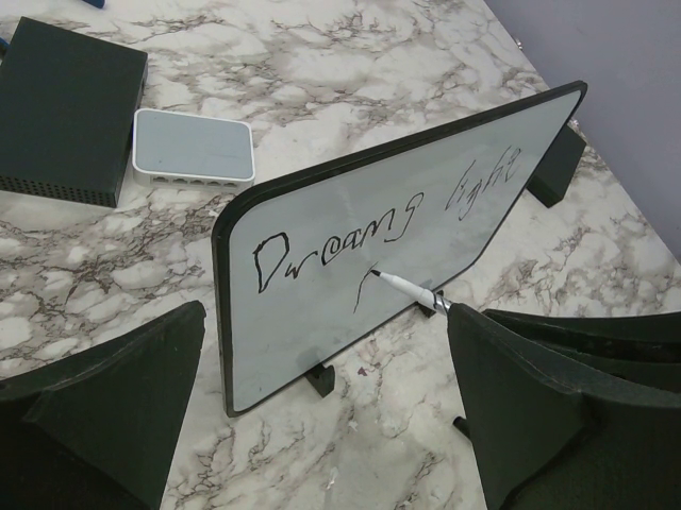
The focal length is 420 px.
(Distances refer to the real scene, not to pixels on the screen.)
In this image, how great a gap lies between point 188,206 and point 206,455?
0.677 feet

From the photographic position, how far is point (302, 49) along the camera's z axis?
1.683 ft

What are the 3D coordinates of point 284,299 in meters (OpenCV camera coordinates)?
(-0.032, 0.021, 0.222)

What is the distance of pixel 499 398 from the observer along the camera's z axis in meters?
0.102

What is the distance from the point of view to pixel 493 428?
10.6cm

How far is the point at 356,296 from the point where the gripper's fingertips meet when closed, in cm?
14.1

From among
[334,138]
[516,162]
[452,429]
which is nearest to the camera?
[516,162]

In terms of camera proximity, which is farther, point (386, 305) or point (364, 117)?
point (364, 117)

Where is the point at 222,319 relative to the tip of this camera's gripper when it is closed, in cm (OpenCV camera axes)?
(-5.0, 0.9, 4.7)

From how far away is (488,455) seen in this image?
109 millimetres

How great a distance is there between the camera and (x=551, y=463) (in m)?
0.077

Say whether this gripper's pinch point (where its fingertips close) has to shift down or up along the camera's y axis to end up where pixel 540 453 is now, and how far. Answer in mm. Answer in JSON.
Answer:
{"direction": "down", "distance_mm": 19}

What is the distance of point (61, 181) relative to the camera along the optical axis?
313 millimetres

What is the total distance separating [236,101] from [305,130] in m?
0.079

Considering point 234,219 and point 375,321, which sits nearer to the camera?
point 234,219

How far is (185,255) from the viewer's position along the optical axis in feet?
1.158

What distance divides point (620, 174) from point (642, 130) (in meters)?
0.077

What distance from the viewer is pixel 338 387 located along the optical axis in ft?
1.179

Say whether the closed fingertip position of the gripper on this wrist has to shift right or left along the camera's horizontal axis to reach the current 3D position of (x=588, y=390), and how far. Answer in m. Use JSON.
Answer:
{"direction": "right", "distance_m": 0.049}

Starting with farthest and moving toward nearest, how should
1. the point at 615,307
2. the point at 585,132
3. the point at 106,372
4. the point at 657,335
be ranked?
the point at 585,132 → the point at 615,307 → the point at 657,335 → the point at 106,372

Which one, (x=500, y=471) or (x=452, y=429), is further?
(x=452, y=429)

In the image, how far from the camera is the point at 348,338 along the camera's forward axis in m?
0.344

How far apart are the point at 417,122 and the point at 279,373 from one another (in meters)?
0.386

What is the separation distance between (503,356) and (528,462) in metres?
0.023

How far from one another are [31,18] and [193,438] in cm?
40.7

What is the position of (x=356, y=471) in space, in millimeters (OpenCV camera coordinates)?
(10, 172, 337)

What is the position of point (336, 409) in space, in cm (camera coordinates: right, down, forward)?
(-0.6, 12.6, 35.1)
